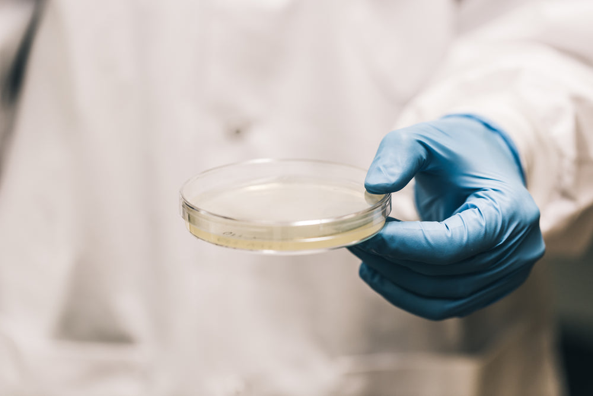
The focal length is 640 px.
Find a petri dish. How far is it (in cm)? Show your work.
Pixel: (283, 205)
Endpoints: (179, 202), (389, 207)
Apparent size = sqrt((389 - 179)**2 + (207 - 202)**2) = 210 px
Physical size ~ 9.7 cm
Depth = focal length * physical size / apparent size = 640 * 9.7 / 210 = 29.6 cm
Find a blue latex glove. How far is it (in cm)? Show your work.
Pixel: (453, 218)
Endpoints: (440, 317), (462, 114)
Apparent size = sqrt((462 - 440)**2 + (317 - 114)**2) = 204 px
Physical size ~ 10.0 cm
Depth = focal length * physical size / apparent size = 640 * 10.0 / 204 = 31.4 cm
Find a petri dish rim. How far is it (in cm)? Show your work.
Pixel: (279, 224)
Endpoints: (179, 192), (389, 200)
Apparent size = sqrt((389 - 179)**2 + (200 - 192)**2) = 210 px
Physical size ~ 8.8 cm
Depth = focal length * physical size / apparent size = 640 * 8.8 / 210 = 26.8 cm
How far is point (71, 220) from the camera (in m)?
0.413
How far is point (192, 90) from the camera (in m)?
0.410
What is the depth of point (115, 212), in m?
0.413
